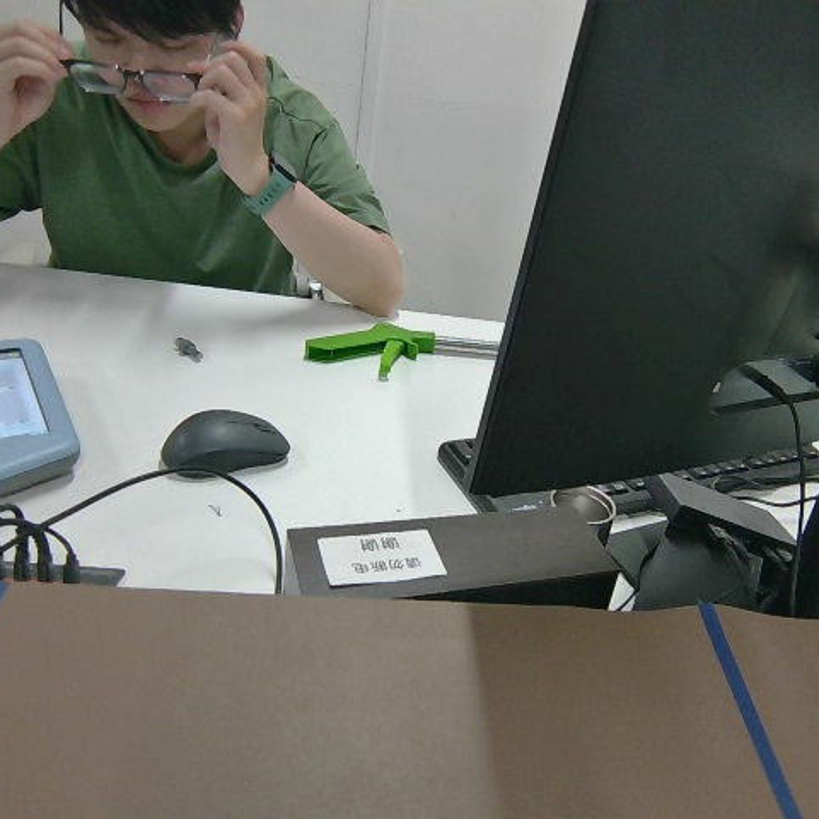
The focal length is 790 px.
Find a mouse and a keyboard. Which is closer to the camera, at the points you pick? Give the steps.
Mouse: at (214, 439), depth ≈ 69.5 cm
Keyboard: at (766, 470), depth ≈ 85.2 cm
Comparison: 69.5 < 85.2
Closer to the camera: mouse
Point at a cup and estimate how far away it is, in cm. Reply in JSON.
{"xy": [589, 502], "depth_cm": 67.7}
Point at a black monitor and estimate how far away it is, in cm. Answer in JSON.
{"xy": [751, 152], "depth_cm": 44.7}
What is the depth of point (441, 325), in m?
1.072
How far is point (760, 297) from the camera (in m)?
0.520
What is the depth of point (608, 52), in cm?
37.1
